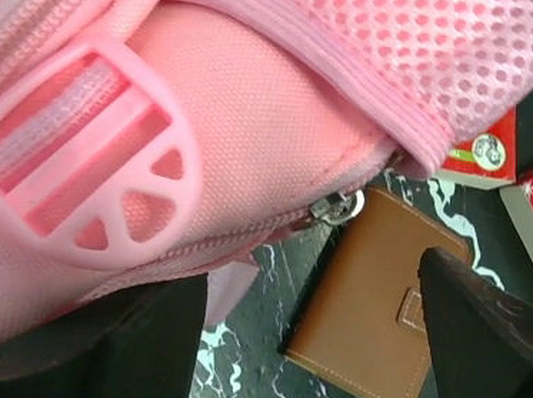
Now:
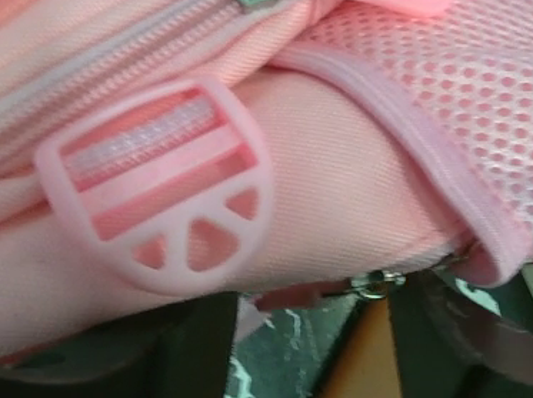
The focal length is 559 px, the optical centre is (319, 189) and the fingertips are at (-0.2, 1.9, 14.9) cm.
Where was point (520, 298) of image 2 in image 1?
[497, 221]
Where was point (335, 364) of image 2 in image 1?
[312, 294]
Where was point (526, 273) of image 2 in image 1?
[503, 196]
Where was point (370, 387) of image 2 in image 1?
[350, 315]
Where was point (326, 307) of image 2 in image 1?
[301, 238]
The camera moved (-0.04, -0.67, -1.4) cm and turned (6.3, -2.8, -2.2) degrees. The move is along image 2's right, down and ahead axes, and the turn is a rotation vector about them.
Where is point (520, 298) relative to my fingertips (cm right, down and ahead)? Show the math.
Match in image 1: (497, 221)
Lens distortion: small
With the camera's turn undone = (497, 221) rotated by (-6.3, 2.8, 2.2) degrees = (528, 292)
Disparity in x = 528 - 520 = 8 px, too small to triangulate
Depth ≈ 37.0 cm
Right of the camera = (x - centre x) * depth / focal length = (520 - 319) * 37.0 / 559 = 13.3 cm
Down from the camera = (y - centre y) * depth / focal length = (298 - 189) * 37.0 / 559 = 7.2 cm
Offset = (right, down, depth) - fingertips = (13.3, 7.2, 37.0) - (-0.2, 1.9, 14.9) = (13.5, 5.3, 22.1) cm
Between the fingers? no
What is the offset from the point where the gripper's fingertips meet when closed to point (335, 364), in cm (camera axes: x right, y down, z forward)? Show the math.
Match in image 1: (312, 294)
Lens distortion: small
With the camera's turn undone = (312, 294) rotated by (-6.3, 2.8, 2.2) degrees = (334, 359)
Disparity in y = 359 - 364 = -5 px, too small to triangulate
Depth ≈ 30.1 cm
Right of the camera = (x - centre x) * depth / focal length = (335 - 319) * 30.1 / 559 = 0.9 cm
Down from the camera = (y - centre y) * depth / focal length = (364 - 189) * 30.1 / 559 = 9.4 cm
Offset = (right, down, depth) - fingertips = (0.9, 9.4, 30.1) - (-0.2, 1.9, 14.9) = (1.1, 7.5, 15.2) cm
Between the fingers? no
